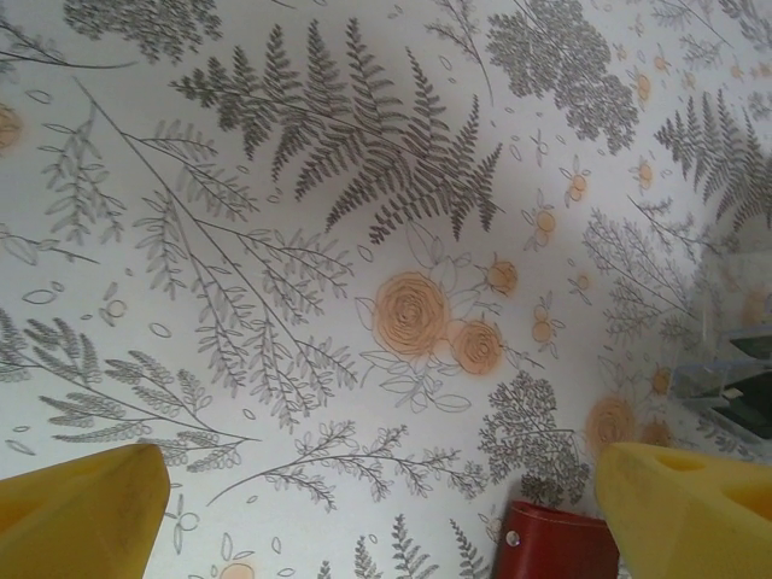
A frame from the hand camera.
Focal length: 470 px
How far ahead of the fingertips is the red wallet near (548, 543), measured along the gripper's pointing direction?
about 7.8 centimeters
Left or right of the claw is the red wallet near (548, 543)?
right
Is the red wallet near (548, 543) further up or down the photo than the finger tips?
down
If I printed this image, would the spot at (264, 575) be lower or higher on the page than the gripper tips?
lower
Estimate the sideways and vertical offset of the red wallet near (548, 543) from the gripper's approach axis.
right: 7.3 centimeters, down: 13.4 centimeters
